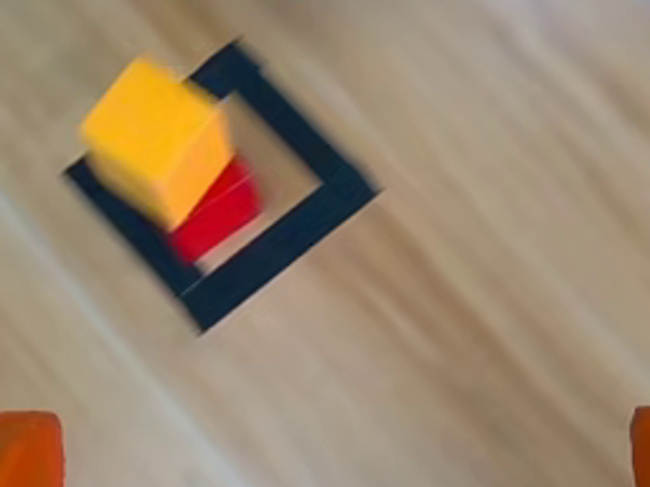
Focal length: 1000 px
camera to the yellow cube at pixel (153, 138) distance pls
About 37.2 cm

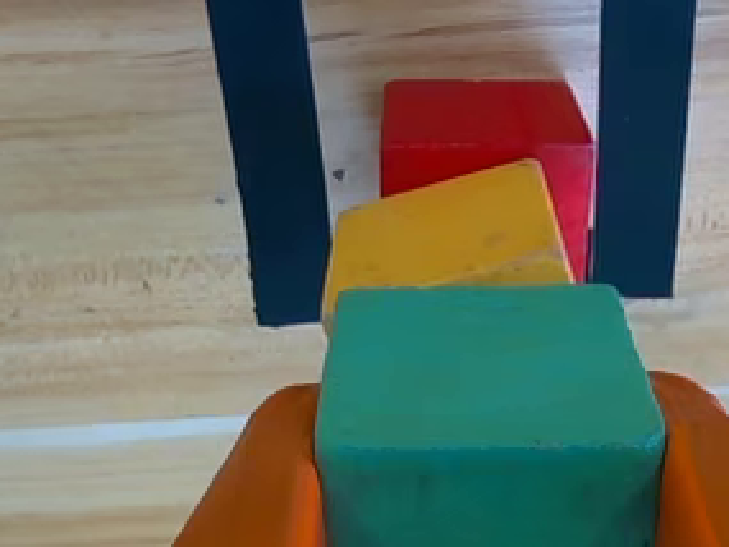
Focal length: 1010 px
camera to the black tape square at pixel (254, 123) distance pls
About 22.8 cm

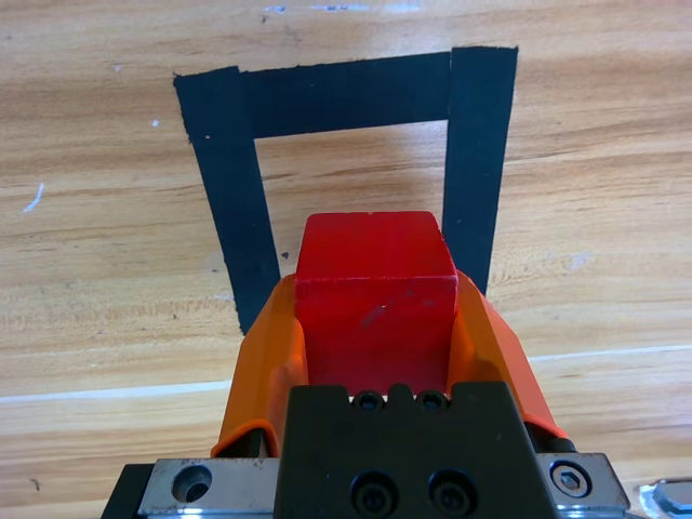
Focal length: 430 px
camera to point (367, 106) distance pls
About 13.2 cm

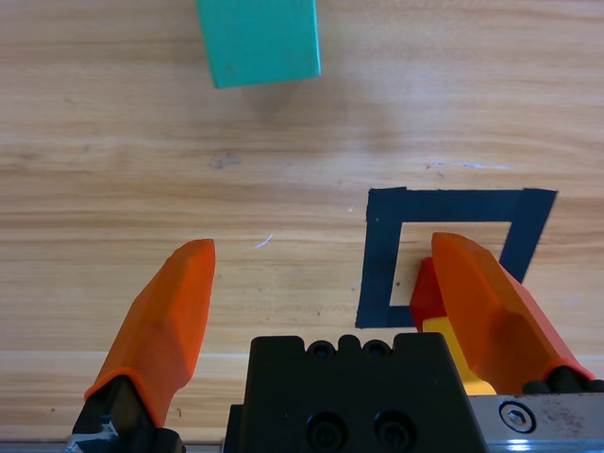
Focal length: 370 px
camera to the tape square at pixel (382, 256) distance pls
About 22.3 cm

